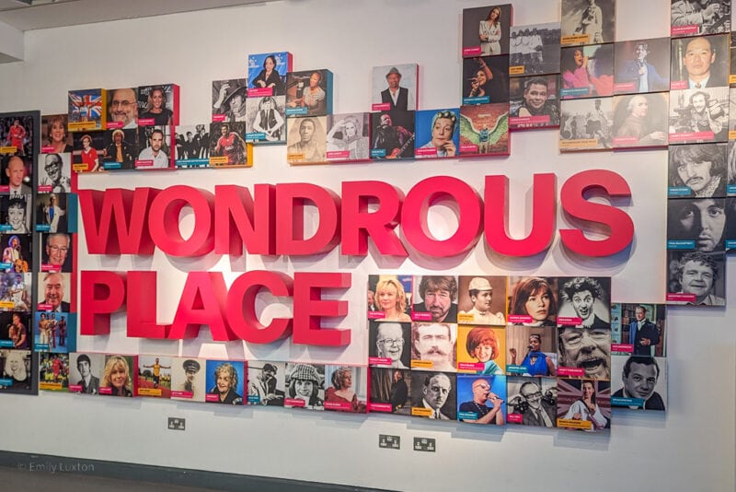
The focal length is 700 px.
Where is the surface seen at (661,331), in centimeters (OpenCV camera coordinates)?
(163, 47, 389)

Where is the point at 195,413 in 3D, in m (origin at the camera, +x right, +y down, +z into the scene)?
(-1.19, 1.15, 4.84)

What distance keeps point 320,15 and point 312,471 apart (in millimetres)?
2997

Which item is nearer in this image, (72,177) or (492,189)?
(492,189)

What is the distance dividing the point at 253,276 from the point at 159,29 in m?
1.95

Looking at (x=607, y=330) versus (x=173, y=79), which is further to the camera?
(x=173, y=79)

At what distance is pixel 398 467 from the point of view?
14.4ft

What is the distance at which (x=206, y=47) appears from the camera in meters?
4.90

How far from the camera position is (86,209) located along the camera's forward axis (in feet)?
16.2

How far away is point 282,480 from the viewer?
4.62m

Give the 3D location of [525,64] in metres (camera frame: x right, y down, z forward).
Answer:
(0.94, -1.08, 4.18)

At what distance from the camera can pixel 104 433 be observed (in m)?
5.05

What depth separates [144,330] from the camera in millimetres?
4824

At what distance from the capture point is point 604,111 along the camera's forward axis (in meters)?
4.03

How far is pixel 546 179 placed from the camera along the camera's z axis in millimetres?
4074

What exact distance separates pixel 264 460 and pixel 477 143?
2495 mm

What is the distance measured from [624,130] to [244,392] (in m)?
2.88

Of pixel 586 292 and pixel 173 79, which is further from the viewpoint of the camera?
pixel 173 79

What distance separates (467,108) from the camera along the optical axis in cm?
427

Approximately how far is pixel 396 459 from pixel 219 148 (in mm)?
2361

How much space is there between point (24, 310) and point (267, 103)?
2451mm
